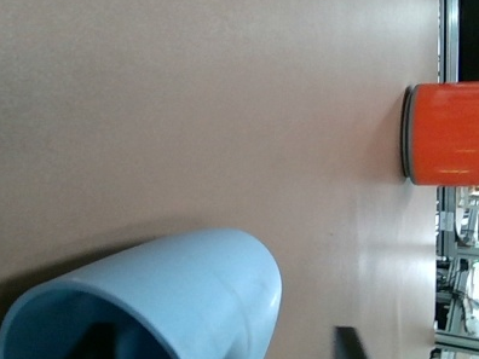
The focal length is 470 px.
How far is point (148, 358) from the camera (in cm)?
18.4
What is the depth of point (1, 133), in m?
0.15
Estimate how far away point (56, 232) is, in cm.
17.3
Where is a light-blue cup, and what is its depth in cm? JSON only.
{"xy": [190, 301], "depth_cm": 14.8}
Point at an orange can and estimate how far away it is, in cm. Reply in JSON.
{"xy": [469, 134], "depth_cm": 69.9}
